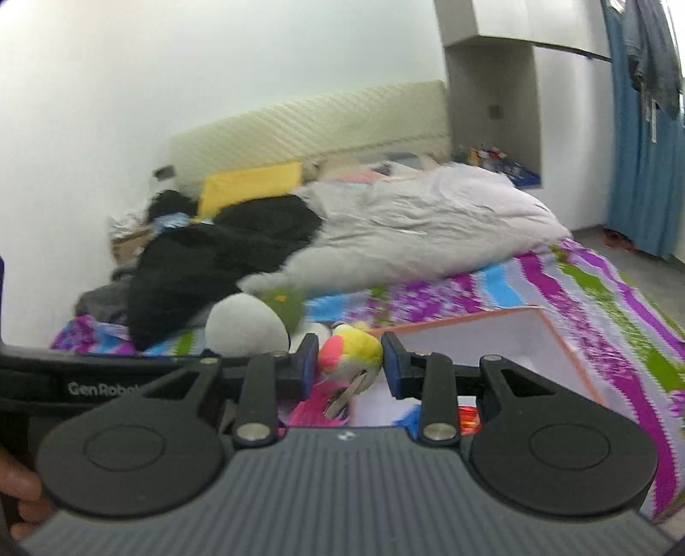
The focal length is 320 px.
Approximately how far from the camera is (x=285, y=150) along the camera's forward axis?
1.867 metres

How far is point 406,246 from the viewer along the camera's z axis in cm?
77.5

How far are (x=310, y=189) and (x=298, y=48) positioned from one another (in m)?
1.199

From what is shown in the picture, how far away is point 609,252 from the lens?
5.294 ft

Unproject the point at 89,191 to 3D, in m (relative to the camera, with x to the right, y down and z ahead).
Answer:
(-1.603, -0.452, 1.449)

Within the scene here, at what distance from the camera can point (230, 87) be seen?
1730 millimetres

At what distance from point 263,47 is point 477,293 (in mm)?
1916

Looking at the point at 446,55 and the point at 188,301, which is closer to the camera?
the point at 188,301

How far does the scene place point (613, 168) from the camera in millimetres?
1574

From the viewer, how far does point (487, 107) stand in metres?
1.811

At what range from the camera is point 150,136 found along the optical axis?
5.895ft

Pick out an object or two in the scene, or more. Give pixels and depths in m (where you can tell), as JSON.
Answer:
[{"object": "grey duvet", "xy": [407, 226]}, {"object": "small yellow-pink plush", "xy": [351, 353], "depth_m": 0.132}]

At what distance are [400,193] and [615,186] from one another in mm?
1781

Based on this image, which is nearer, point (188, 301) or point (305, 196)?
point (188, 301)

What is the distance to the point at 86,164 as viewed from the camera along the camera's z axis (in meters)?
1.407

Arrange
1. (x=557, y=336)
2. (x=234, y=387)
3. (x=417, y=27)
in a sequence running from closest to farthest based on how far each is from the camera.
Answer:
1. (x=234, y=387)
2. (x=557, y=336)
3. (x=417, y=27)

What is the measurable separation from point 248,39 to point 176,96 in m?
0.616

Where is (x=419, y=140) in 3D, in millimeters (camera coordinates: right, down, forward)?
(455, -785, 1877)
